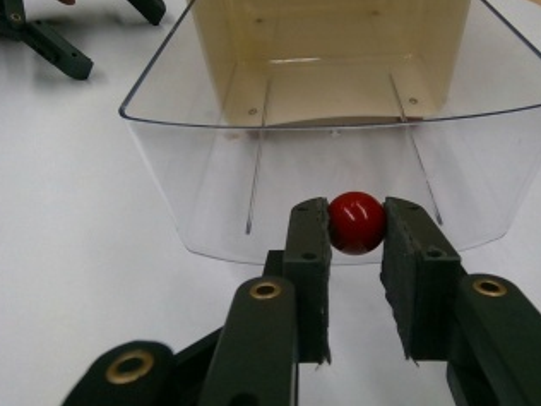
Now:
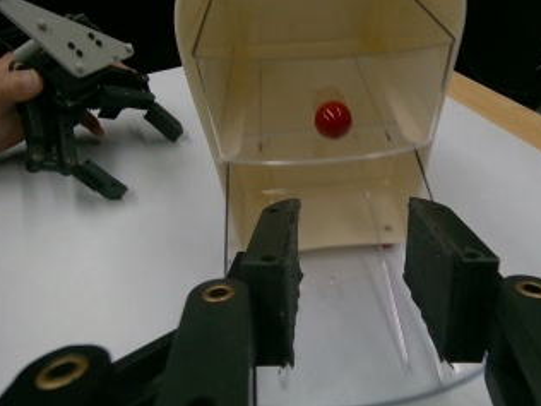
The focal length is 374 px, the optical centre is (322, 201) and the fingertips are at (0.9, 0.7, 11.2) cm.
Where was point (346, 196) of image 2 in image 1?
[361, 68]
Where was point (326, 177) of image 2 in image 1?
[336, 49]
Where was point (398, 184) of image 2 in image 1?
[425, 59]
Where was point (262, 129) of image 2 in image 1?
out of view
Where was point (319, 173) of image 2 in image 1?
[328, 44]
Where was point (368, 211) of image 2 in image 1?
[389, 84]
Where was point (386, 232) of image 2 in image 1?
[411, 104]
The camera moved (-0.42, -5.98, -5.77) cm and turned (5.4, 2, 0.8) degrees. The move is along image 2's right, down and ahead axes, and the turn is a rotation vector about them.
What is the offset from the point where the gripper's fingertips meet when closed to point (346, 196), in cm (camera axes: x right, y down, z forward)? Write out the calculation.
Match in image 1: (361, 68)
Lens distortion: small
Corrected for the turn = (361, 68) rotated by (-5.4, -2, -0.8) degrees = (345, 106)
Disparity in y = 106 - 196 = -90 px
Pixels from centre = 106 - 201 = -95 px
Depth = (focal length * move down - pixels from centre * move ahead) / disparity = (374 * (-5.98) - (-95) * (-5.77)) / (-90) = (-2236.52 - 548.15) / (-90) = -2784.67 / (-90) = 30.9 cm
Right of the camera = (x - centre x) * depth / focal length = (346 - 322) * 30.9 / 374 = 2.0 cm
Down from the camera = (y - centre y) * depth / focal length = (196 - 201) * 30.9 / 374 = -0.4 cm
From the fingertips = (right, down, depth) - fingertips = (2.0, -0.4, 30.9) - (0.9, 0.7, 11.2) = (1.1, -1.1, 19.7) cm
Between the fingers? no
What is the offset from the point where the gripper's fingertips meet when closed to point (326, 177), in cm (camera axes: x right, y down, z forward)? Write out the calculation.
Match in image 1: (336, 49)
Lens distortion: small
Corrected for the turn = (336, 49) rotated by (-5.4, -2, -0.8) degrees = (321, 89)
Disparity in y = 89 - 177 = -88 px
Pixels from centre = 89 - 201 = -112 px
Depth = (focal length * move down - pixels from centre * move ahead) / disparity = (374 * (-5.98) - (-112) * (-5.77)) / (-88) = (-2236.52 - 646.24) / (-88) = -2882.76 / (-88) = 32.8 cm
Right of the camera = (x - centre x) * depth / focal length = (326 - 322) * 32.8 / 374 = 0.4 cm
Down from the camera = (y - centre y) * depth / focal length = (177 - 201) * 32.8 / 374 = -2.1 cm
From the fingertips = (right, down, depth) - fingertips = (0.4, -2.1, 32.8) - (0.9, 0.7, 11.2) = (-0.5, -2.8, 21.6) cm
Between the fingers? no
